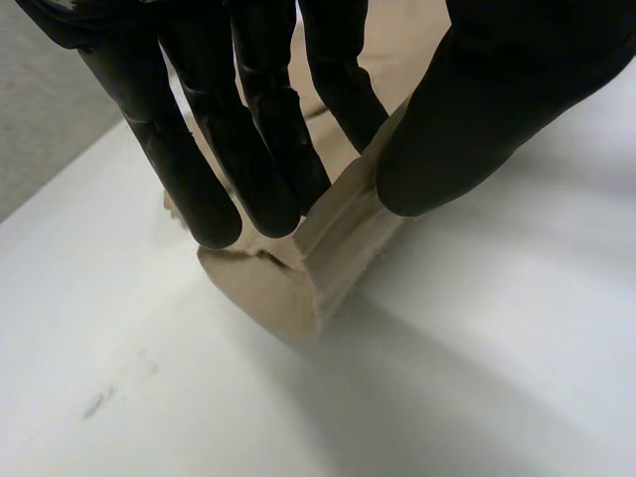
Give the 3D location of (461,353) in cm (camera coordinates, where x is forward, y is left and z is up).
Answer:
(21.9, -8.0, -6.3)

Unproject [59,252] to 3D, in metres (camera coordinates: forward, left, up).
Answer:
(0.488, 0.328, -0.014)

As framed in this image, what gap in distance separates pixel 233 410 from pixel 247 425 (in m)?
0.016

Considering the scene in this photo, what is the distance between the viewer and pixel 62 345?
0.357m

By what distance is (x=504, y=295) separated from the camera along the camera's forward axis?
0.230 meters

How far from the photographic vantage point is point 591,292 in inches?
8.50

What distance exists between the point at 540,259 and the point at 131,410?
0.964 ft

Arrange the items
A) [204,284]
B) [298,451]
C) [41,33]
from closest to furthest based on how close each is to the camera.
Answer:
[298,451]
[204,284]
[41,33]

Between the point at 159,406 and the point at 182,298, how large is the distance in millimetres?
91

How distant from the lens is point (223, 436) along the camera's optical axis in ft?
0.781

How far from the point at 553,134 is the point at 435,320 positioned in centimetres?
16.9

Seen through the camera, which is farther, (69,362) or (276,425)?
(69,362)

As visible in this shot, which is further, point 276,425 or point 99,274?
point 99,274

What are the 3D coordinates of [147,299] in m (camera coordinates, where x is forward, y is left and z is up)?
(0.350, 0.154, -0.052)

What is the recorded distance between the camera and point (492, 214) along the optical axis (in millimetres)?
264

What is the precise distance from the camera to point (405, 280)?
25.7 centimetres

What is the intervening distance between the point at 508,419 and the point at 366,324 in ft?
0.302

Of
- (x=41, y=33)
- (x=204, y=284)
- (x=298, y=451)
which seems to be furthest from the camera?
(x=41, y=33)

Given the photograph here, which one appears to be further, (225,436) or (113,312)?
(113,312)

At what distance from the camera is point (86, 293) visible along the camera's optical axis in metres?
0.397

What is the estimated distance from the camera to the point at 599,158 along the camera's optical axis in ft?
0.857

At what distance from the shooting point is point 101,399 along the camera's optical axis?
11.64 inches

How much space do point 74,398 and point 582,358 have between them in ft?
1.166
